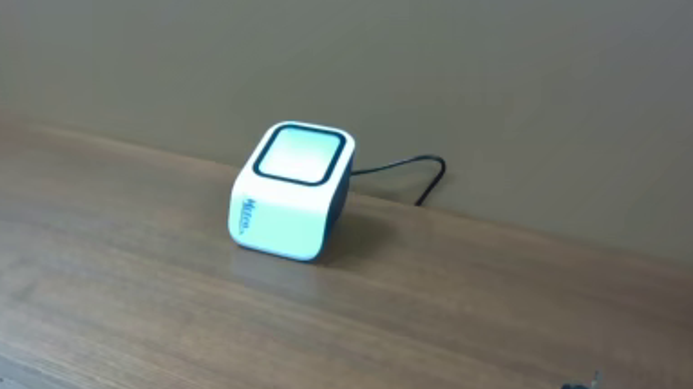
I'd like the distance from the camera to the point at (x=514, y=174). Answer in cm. approx. 61.2 centimetres
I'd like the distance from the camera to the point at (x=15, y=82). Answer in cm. approx. 76.1 centimetres
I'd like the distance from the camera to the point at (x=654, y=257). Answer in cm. approx. 59.7 centimetres
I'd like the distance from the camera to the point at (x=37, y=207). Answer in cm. approx. 55.1 centimetres
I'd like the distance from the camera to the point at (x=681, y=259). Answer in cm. approx. 59.6 centimetres
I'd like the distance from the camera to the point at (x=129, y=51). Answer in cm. approx. 68.9 centimetres
